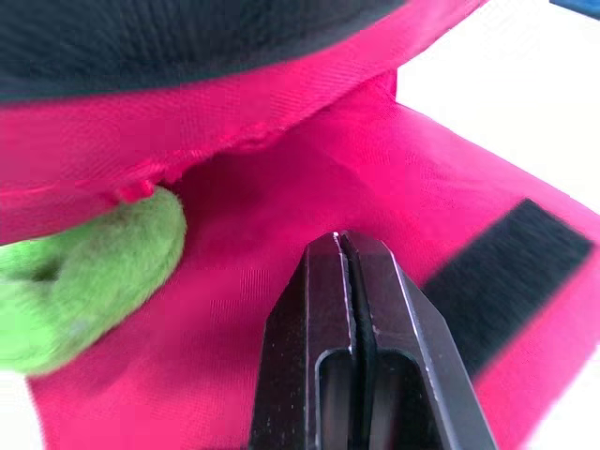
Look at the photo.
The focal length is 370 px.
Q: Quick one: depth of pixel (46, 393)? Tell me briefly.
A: Looks like 9.2 cm.
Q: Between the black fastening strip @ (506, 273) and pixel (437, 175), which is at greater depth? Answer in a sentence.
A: The more distant is pixel (437, 175).
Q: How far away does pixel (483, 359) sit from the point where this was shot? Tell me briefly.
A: Somewhere near 8.5 cm.
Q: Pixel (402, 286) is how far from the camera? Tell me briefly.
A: Around 6.8 cm.
